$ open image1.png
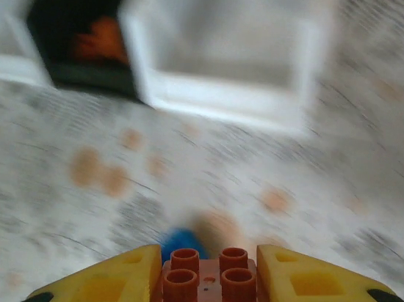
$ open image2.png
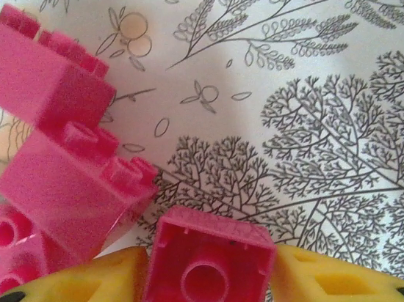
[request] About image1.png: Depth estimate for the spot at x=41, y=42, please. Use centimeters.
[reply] 25.0cm or so.
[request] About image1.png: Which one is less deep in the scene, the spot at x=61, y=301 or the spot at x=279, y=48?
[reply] I'd say the spot at x=61, y=301.
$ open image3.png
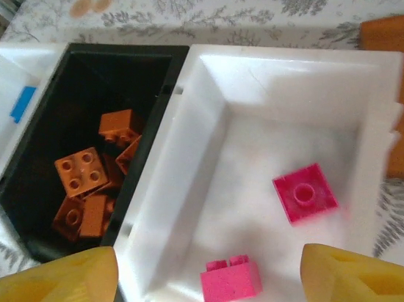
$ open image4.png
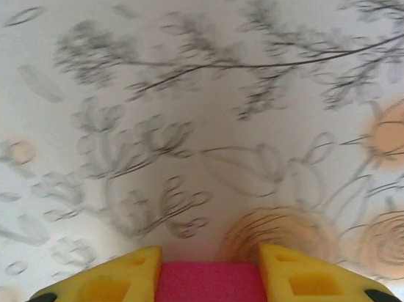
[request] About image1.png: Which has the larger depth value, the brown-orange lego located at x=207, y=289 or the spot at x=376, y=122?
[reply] The spot at x=376, y=122 is deeper.
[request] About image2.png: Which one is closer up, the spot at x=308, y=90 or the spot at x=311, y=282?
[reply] It looks like the spot at x=311, y=282 is nearer.
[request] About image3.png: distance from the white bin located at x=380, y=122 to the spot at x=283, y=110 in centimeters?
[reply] Looks like 8.4cm.
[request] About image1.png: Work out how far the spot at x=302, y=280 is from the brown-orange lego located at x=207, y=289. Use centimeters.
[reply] They're about 2.5cm apart.
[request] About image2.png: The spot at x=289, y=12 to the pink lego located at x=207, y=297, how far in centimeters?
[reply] Close to 9.4cm.
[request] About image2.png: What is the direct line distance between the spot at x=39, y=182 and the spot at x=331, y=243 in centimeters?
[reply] Roughly 8.9cm in a straight line.
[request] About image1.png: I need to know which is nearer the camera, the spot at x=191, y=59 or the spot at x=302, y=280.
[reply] I'd say the spot at x=302, y=280.
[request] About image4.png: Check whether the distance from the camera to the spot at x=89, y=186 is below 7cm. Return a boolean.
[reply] false
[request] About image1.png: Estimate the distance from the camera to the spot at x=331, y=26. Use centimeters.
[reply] About 20.7cm.
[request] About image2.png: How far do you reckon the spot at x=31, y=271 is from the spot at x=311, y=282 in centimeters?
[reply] ~7.6cm
